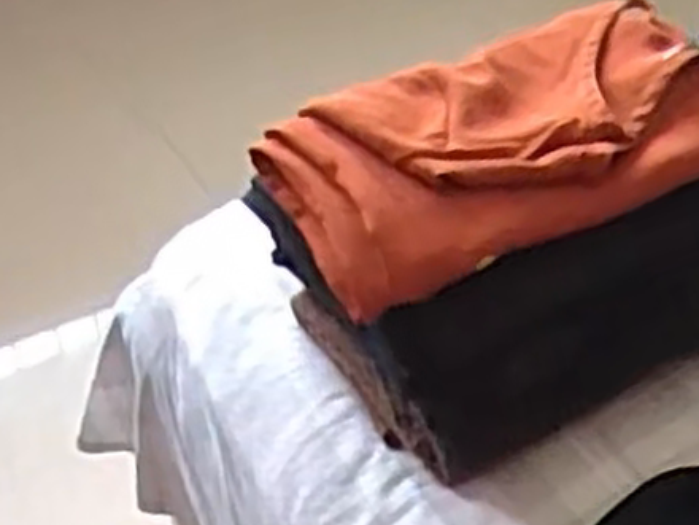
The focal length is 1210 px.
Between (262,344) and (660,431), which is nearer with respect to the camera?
(660,431)

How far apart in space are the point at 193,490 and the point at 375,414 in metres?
0.24

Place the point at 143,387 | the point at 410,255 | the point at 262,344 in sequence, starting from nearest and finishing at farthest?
the point at 410,255, the point at 262,344, the point at 143,387

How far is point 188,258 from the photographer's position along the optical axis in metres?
0.86

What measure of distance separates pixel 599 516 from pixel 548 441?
0.191ft

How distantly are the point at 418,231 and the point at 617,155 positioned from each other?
120 millimetres

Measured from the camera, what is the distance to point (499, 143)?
0.63 metres

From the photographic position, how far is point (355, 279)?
1.937ft

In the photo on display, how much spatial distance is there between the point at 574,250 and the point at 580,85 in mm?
123

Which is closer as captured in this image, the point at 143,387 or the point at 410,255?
the point at 410,255

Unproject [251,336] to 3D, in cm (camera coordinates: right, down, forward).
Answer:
(-5.9, 4.5, 77.0)

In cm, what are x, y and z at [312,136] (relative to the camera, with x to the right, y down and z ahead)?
(-2.0, -6.8, 65.2)

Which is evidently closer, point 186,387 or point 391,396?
point 391,396

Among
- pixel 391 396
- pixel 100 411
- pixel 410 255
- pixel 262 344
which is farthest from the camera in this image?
pixel 100 411

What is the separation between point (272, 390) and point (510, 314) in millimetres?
191

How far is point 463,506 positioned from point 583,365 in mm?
95

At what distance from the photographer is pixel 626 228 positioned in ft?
2.03

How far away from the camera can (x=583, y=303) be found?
0.61 meters

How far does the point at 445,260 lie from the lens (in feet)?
1.95

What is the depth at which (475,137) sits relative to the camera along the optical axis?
642 millimetres

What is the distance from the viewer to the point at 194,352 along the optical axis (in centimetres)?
81.0

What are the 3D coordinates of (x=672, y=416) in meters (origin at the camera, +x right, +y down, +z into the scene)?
(0.176, 0.084, 0.650)

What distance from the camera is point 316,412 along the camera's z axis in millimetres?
705
